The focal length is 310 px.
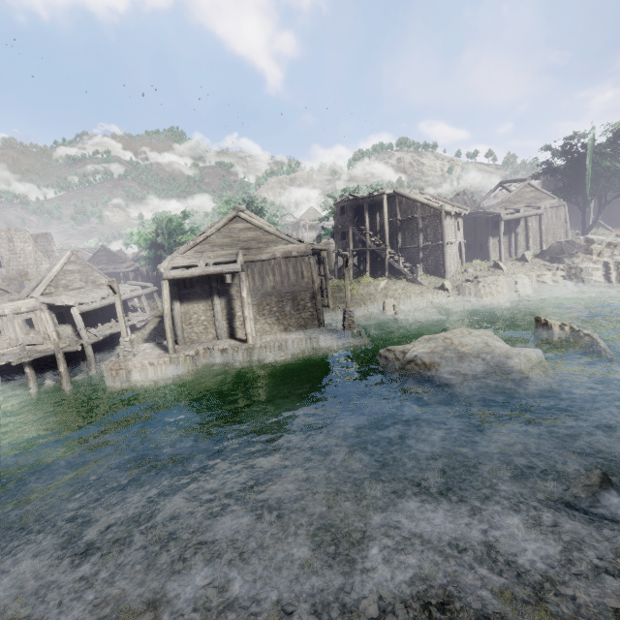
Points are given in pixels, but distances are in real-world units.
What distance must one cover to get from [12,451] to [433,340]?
61.1ft

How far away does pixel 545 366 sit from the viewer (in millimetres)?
12594

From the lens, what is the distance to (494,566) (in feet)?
17.1

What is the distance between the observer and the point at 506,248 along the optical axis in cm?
3528

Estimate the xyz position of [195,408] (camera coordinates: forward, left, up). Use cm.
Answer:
(1440, 533, -457)

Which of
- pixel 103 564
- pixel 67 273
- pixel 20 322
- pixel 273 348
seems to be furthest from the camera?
pixel 67 273

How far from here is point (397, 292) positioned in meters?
29.3

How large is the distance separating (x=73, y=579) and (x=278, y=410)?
7.79 meters

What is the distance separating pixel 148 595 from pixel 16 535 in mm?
5126

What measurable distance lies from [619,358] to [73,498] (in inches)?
855

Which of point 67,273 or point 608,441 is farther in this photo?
point 67,273

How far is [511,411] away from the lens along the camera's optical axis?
10.8m

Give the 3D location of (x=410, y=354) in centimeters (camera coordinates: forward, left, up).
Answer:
(1353, -438, -192)

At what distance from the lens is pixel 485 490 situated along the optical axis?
7148 mm

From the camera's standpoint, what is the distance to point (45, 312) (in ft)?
67.6

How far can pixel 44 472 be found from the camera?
35.3 feet

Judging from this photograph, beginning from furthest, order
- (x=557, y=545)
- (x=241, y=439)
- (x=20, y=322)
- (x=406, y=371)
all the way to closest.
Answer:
(x=20, y=322) > (x=406, y=371) > (x=241, y=439) > (x=557, y=545)

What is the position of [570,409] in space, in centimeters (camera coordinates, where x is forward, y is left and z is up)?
(1052, -883, -337)

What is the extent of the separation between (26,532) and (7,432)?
9327 mm

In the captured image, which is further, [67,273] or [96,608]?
[67,273]

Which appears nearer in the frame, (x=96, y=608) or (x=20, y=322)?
(x=96, y=608)

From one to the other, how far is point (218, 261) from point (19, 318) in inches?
560

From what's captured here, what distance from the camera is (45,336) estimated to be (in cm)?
2092
